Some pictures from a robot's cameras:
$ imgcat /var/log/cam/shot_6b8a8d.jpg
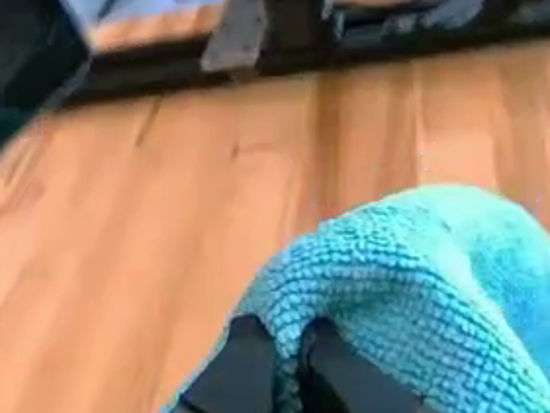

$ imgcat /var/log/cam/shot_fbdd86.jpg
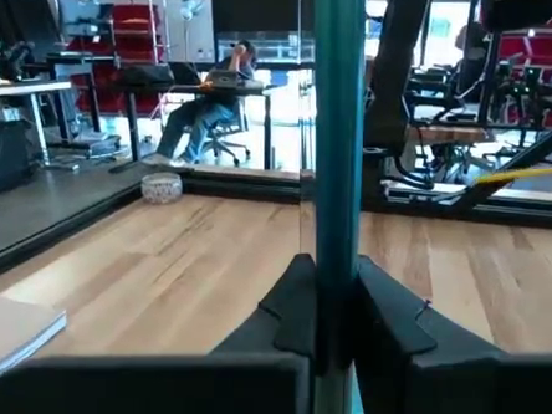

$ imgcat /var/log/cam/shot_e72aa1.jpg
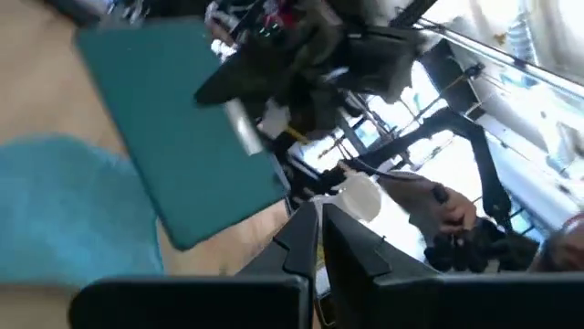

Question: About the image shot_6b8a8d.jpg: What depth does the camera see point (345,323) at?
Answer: 10.0 cm

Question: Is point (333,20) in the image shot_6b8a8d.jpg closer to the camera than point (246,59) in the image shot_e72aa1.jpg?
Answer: No

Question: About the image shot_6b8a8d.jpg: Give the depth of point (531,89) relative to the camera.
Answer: 45.3 cm

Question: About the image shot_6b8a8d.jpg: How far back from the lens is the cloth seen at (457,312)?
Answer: 9.8 cm

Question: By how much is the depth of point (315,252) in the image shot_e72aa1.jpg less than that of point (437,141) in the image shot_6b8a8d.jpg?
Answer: 36.4 cm

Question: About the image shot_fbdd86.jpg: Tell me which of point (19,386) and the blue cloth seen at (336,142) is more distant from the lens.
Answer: The blue cloth seen at (336,142)

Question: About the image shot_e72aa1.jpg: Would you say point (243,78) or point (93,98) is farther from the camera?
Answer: Point (93,98)

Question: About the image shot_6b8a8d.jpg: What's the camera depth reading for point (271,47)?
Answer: 54.2 cm

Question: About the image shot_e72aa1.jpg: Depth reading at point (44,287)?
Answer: 21.9 cm

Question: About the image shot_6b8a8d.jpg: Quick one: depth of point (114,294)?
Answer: 38.9 cm

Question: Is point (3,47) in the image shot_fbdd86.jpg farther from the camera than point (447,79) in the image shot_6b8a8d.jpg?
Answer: Yes

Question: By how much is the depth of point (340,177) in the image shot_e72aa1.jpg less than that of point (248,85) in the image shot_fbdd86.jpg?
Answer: 249.9 cm

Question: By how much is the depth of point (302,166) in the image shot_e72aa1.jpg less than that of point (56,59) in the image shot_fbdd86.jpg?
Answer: 279.5 cm

